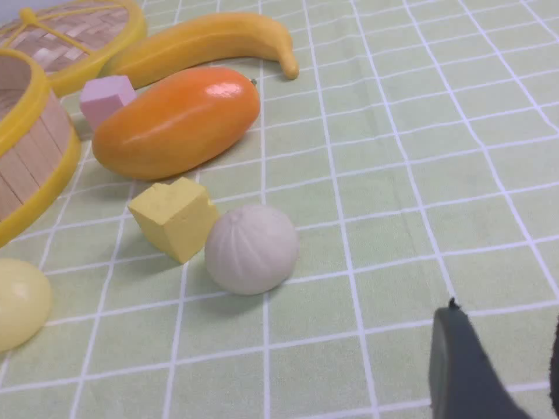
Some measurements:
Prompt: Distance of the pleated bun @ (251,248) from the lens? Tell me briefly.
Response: Looking through the camera, the pleated bun @ (251,248) is about 27.0 centimetres away.

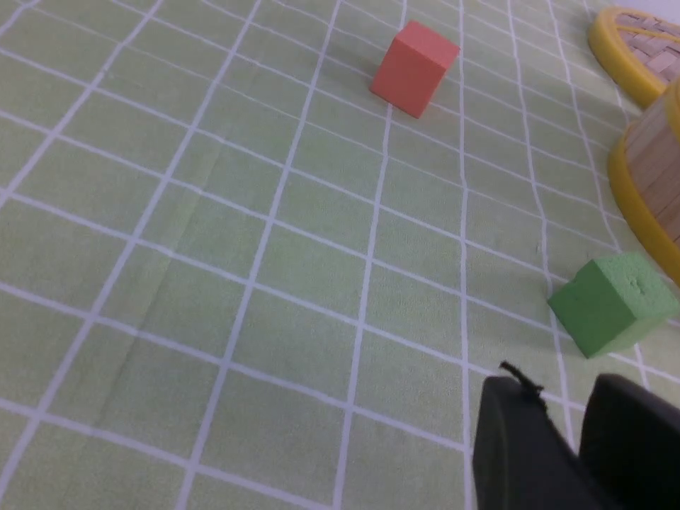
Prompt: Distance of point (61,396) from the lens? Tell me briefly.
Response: Looking through the camera, point (61,396) is about 20.8 centimetres away.

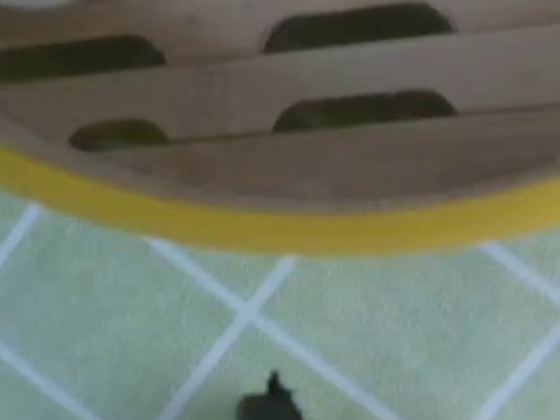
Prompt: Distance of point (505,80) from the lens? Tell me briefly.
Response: Looking through the camera, point (505,80) is about 21.1 centimetres away.

